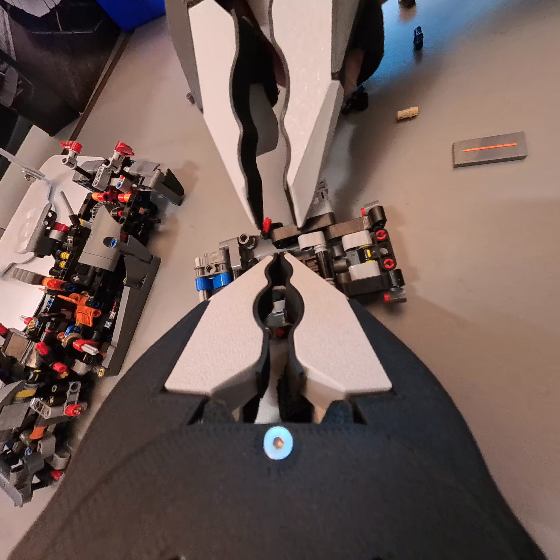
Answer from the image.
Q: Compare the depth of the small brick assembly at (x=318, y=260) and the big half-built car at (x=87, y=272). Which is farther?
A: the big half-built car
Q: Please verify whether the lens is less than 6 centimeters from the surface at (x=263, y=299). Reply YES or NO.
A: NO
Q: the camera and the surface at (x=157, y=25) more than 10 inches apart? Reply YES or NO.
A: YES
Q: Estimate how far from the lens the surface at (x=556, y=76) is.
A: roughly 13.3 centimeters
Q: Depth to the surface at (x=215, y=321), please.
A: roughly 8.5 centimeters
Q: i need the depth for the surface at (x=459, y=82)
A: roughly 15.3 centimeters
